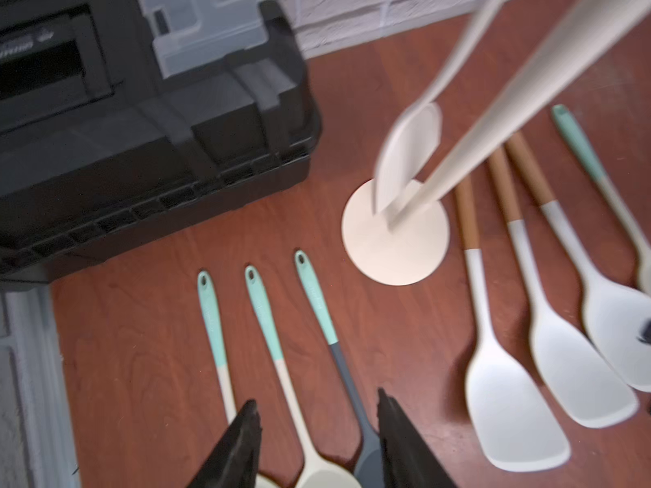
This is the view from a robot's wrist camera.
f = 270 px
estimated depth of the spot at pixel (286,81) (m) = 0.209
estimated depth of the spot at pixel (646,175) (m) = 0.392
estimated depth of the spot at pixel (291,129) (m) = 0.242
